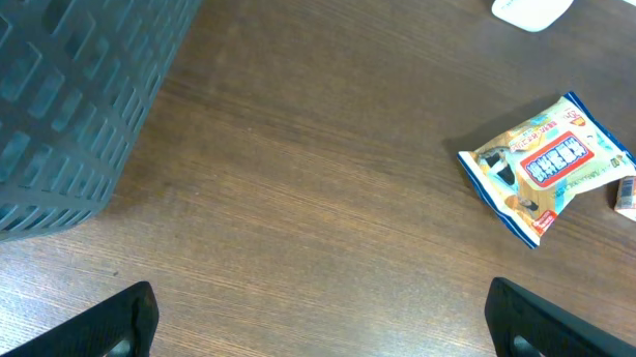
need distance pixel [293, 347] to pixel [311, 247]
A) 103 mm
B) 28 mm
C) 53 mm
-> A
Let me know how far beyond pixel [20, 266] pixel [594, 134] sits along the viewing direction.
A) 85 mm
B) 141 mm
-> A
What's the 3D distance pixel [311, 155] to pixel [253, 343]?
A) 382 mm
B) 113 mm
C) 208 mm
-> C
